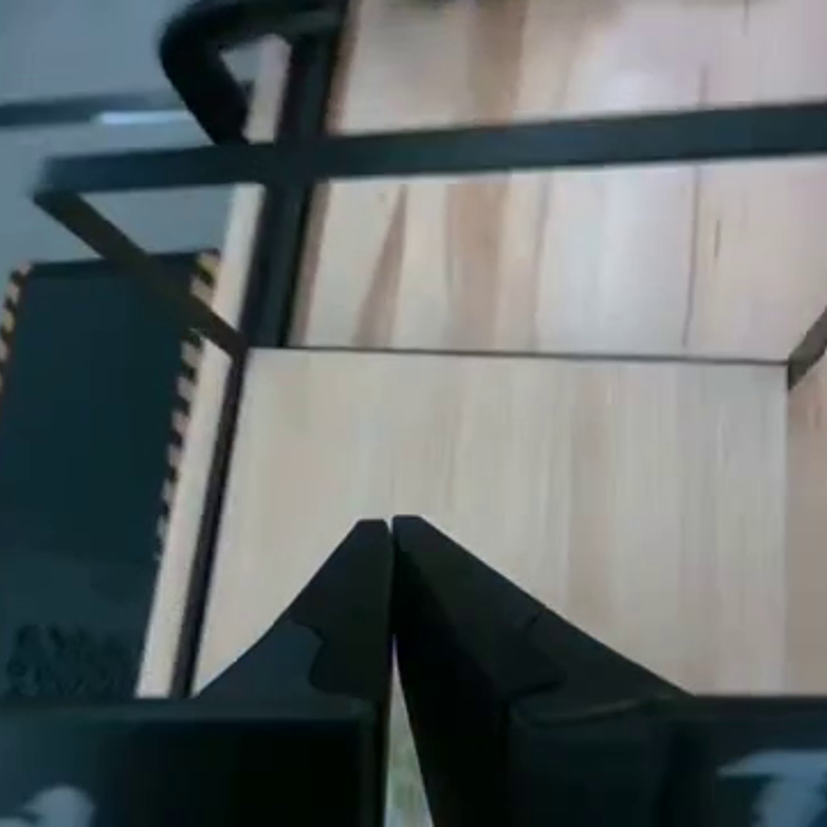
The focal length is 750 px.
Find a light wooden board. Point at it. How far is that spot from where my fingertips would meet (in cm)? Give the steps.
Where the fingertips would meet: at (385, 552), depth ≈ 11.0 cm
Light wooden board: at (593, 469), depth ≈ 25.4 cm
Forward = object depth - fingertip depth = 25.4 - 11.0 = 14.4 cm
Right of the fingertips ≈ 8.5 cm
Down from the fingertips ≈ -0.3 cm
Total distance = √(forward² + right² + down²) = √(14.4² + 8.5² + (-0.3)²) = 16.7 cm
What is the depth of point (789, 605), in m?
0.265
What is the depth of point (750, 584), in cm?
23.0
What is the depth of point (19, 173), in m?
1.745
